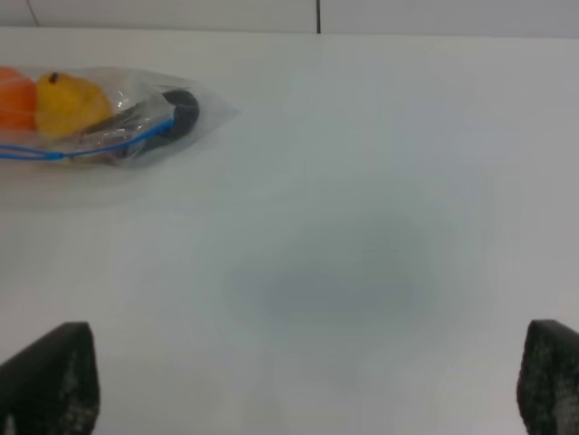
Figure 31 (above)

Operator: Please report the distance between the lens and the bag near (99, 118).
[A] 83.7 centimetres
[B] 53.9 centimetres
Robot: [B]
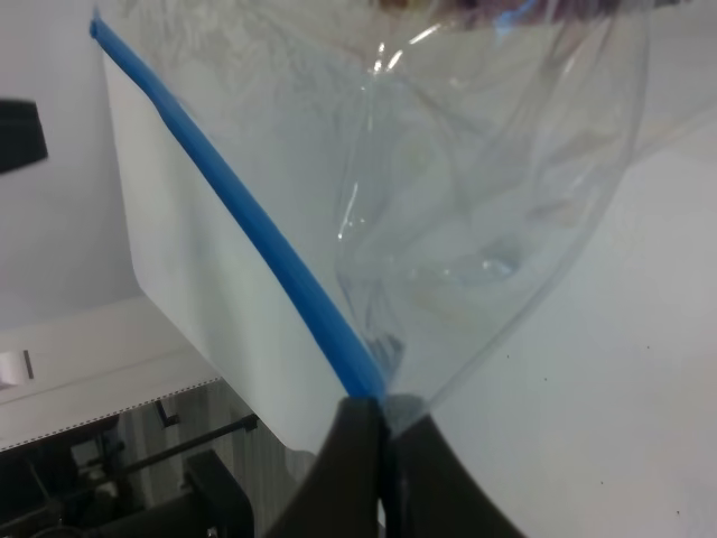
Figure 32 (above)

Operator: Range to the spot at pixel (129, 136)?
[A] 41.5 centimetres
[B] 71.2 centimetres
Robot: [B]
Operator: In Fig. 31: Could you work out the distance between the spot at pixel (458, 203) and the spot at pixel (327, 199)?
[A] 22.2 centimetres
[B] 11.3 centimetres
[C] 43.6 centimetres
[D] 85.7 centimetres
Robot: [B]
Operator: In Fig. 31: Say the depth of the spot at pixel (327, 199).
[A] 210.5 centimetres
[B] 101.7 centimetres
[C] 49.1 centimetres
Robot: [C]
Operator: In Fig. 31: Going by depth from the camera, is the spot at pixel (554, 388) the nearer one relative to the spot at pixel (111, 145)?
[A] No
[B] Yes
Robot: [B]
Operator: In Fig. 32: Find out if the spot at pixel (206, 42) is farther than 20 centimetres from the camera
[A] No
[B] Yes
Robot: [B]
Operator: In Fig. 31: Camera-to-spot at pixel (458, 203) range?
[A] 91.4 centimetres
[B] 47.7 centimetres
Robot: [B]
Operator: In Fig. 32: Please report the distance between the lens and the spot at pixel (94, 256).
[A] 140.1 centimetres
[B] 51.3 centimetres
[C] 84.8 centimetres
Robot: [C]
